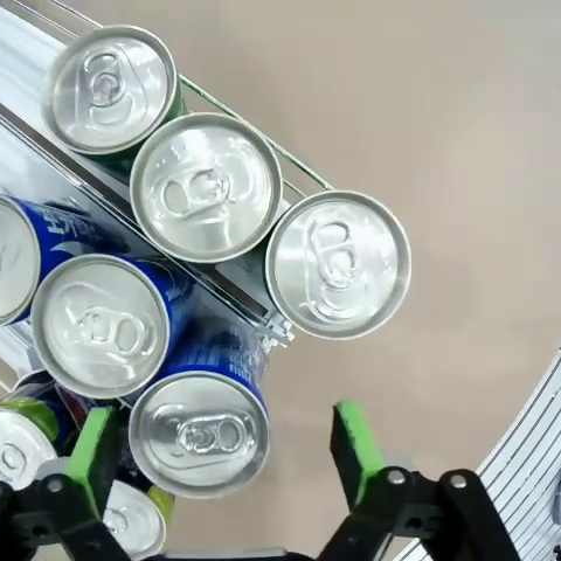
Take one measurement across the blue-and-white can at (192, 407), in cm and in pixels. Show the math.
Real size ~ 4.6 cm
Endpoints: (134, 407), (264, 407)
Size in pixels = 264 - 134 = 130 px
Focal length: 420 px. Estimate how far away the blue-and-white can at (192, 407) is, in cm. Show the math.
Distance from the camera = focal length * real size / size in pixels = 420 * 4.6 / 130 = 14.9 cm
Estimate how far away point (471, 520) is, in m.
0.074
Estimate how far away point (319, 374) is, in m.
0.289
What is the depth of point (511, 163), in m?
0.275
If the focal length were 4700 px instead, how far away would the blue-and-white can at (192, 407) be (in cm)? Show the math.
Distance from the camera = focal length * real size / size in pixels = 4700 * 4.6 / 130 = 166.3 cm
